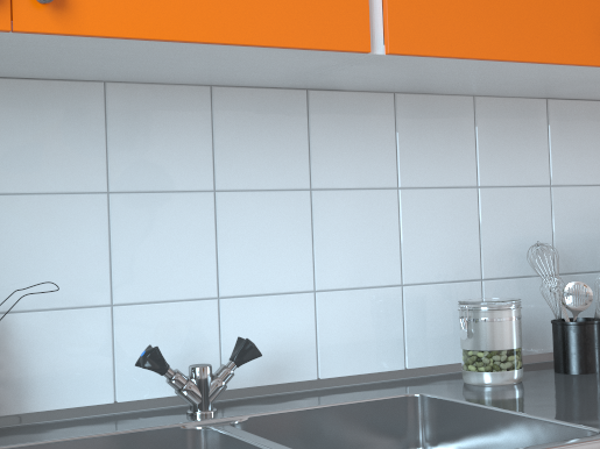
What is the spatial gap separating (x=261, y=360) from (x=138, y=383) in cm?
22

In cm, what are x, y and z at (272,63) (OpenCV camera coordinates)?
(-4, -25, 161)

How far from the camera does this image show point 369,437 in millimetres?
1733

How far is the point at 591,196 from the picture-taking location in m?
2.18

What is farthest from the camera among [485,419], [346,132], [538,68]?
[346,132]

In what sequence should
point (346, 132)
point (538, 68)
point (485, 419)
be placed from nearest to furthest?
point (485, 419)
point (538, 68)
point (346, 132)

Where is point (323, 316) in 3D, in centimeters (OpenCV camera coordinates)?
(4, 17, 189)

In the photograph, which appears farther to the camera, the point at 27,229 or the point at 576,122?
the point at 576,122

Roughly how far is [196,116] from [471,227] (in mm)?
606

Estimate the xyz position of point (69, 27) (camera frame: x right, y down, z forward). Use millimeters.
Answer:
(-296, -254, 1346)

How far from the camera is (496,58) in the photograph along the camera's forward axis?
164cm

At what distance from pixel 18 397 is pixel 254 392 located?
15.7 inches

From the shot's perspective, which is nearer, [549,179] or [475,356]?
[475,356]

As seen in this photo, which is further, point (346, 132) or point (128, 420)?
point (346, 132)

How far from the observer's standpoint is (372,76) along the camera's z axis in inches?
69.7

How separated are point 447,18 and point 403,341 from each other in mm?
659

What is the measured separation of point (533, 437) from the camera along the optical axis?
1500 millimetres

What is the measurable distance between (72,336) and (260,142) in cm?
47

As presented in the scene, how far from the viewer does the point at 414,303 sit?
1980mm

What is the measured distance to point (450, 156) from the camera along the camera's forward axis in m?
2.03

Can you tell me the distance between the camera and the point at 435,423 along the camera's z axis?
5.70 feet

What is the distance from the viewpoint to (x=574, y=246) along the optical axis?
2158mm

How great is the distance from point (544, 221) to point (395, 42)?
0.73 m
